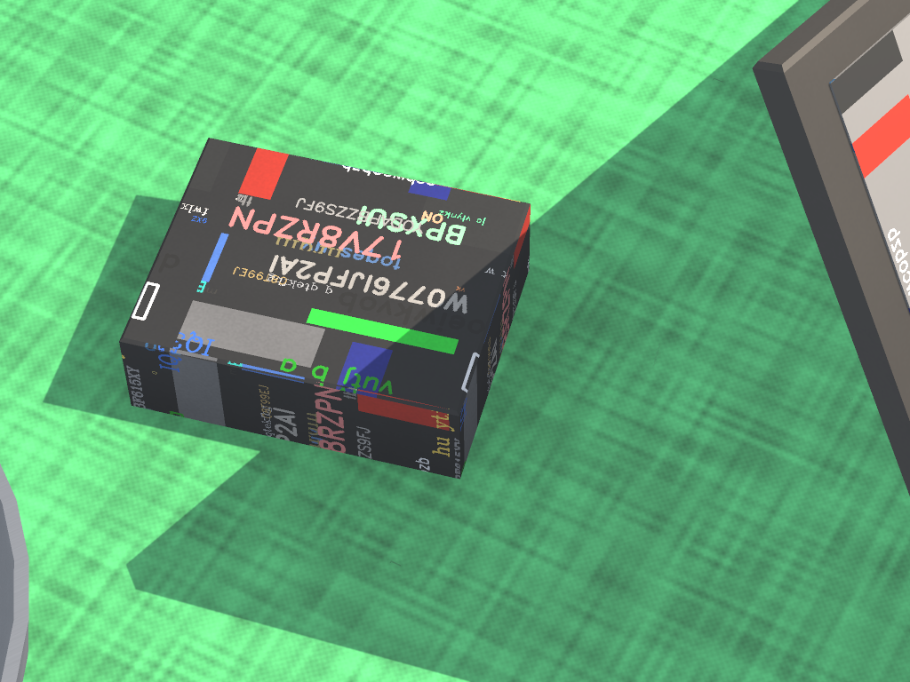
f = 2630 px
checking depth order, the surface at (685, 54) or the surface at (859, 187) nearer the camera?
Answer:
The surface at (859, 187).
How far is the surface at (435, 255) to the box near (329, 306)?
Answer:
2.9 cm.
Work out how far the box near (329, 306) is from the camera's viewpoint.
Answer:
62.3 cm.
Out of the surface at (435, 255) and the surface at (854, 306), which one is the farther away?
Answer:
The surface at (435, 255).
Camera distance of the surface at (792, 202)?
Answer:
67.7 cm.
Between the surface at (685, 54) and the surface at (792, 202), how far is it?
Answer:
5.7 cm.
